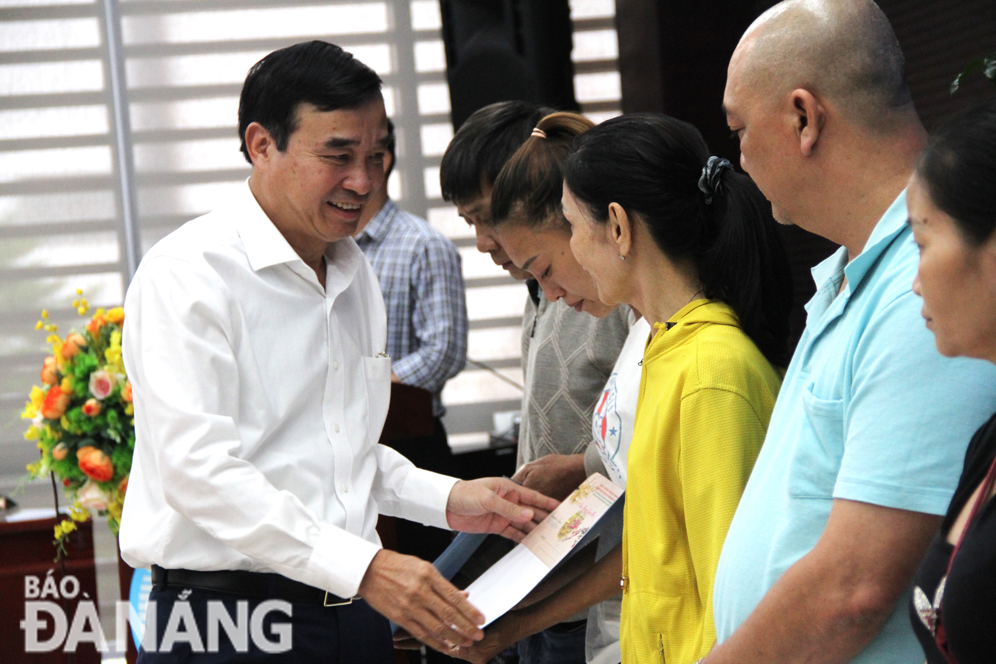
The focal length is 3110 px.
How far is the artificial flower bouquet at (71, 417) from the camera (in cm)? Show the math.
Edge pixels: (45, 310), (56, 559)
True span ≈ 34.8 cm
Span in the image = √((56 - 45)² + (559 - 310)²) = 249 px
Depth = focal length × true span / span in the image = 3110 × 34.8 / 249 = 434.7 cm
